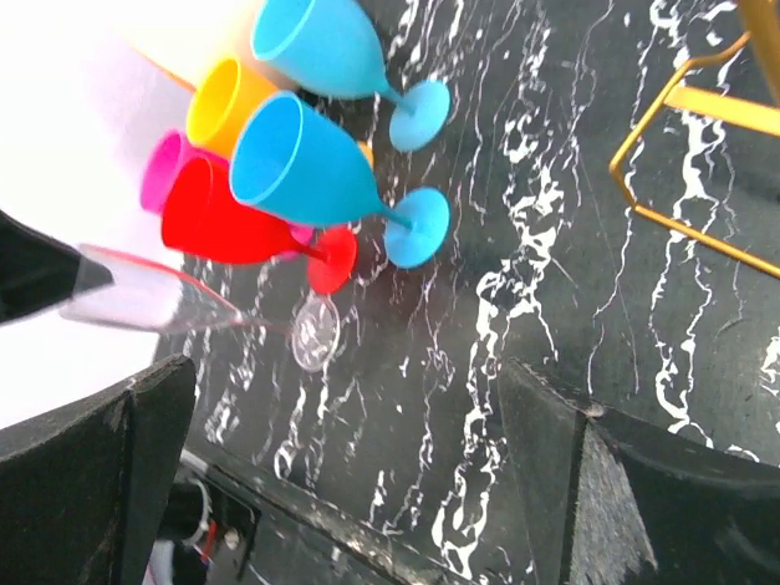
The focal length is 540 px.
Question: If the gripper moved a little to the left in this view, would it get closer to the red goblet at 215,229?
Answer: yes

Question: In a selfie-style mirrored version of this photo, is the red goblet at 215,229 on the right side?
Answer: yes

